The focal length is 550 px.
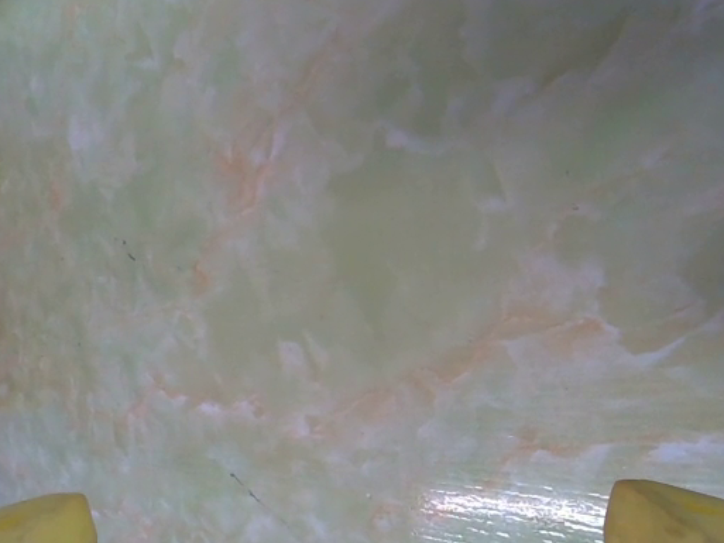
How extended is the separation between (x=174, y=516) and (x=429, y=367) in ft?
0.58

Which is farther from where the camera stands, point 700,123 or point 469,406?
point 469,406

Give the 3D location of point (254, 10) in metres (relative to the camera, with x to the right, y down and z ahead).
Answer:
(-0.037, -0.088, 0.188)

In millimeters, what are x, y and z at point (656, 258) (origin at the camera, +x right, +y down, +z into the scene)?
(67, -3, 128)

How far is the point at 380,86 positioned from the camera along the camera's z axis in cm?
16.4

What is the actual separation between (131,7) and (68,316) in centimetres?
16.6

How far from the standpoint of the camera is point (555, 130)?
137 mm

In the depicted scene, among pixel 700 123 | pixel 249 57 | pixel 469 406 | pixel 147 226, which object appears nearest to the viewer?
pixel 700 123

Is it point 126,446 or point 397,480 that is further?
point 126,446

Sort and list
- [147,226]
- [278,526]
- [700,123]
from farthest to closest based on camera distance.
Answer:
[147,226]
[278,526]
[700,123]

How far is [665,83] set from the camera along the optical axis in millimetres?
123

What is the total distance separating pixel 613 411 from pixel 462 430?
0.04m

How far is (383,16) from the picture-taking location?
16.1 centimetres

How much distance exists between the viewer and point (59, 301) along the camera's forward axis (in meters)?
0.30

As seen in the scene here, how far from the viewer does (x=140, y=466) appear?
0.28 m

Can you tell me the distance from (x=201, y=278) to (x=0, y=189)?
189 millimetres

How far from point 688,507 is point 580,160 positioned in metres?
0.08

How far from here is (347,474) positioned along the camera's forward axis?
19.3 centimetres

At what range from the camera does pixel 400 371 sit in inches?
6.83

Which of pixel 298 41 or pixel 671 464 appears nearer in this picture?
pixel 671 464

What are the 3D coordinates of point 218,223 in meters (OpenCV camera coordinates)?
(-0.056, -0.019, 0.214)

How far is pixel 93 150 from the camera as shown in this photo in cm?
25.8

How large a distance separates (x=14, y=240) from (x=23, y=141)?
0.205 feet
